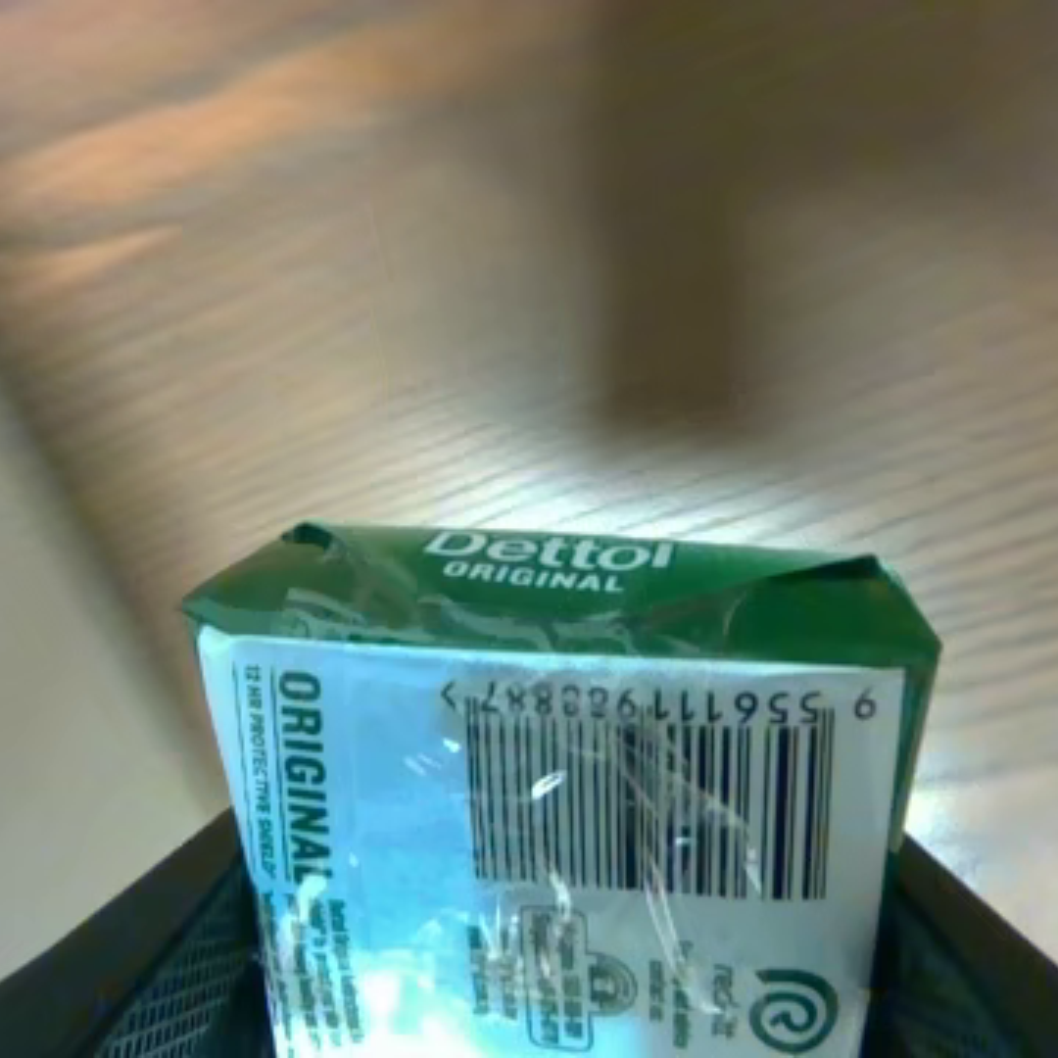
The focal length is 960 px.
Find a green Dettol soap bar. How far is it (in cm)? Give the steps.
Pixel: (568, 733)
Endpoints: (230, 789), (906, 789)
Size in the image = 906 − 230 = 676 px
Actual size ≈ 4.9 cm
Distance from the camera = focal length × actual size ÷ size in the image = 960 × 4.9 ÷ 676 = 7.0 cm
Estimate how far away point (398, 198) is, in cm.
18.0
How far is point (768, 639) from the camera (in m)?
0.067
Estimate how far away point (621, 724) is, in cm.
6.6
